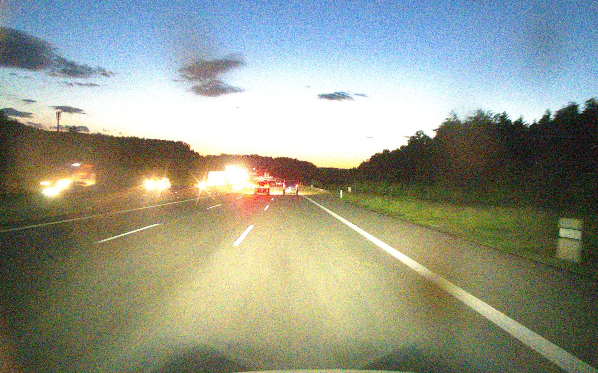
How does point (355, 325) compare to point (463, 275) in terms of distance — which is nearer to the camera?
point (355, 325)

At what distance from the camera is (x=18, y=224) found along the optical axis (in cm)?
1767

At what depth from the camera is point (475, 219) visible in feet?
69.1

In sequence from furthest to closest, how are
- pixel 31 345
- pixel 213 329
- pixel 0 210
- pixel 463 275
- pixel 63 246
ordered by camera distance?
pixel 0 210 → pixel 63 246 → pixel 463 275 → pixel 213 329 → pixel 31 345

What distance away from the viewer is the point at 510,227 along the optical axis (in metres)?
18.5

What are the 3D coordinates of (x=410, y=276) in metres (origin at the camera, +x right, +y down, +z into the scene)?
(1.86, 1.56, 8.82)

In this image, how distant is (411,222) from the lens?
2287cm

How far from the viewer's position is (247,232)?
16.3 m

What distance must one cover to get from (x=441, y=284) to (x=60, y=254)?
7.82 metres

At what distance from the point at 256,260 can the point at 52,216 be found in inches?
577

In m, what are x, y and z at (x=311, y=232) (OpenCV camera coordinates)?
(0.25, 1.55, 16.71)

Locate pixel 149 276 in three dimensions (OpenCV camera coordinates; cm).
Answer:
(-255, 147, 831)

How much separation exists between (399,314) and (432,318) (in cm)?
39

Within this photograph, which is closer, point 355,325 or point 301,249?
point 355,325

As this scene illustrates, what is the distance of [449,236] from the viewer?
16455 millimetres

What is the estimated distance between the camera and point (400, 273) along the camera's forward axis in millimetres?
9065

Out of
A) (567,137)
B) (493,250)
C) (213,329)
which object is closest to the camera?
(213,329)

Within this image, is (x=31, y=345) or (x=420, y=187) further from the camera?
(x=420, y=187)

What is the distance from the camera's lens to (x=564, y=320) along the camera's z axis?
6017mm

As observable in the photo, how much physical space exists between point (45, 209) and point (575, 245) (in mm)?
19641

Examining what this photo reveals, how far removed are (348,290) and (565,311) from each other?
290 cm

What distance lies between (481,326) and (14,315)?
5.38m

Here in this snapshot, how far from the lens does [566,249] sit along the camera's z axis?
12878mm
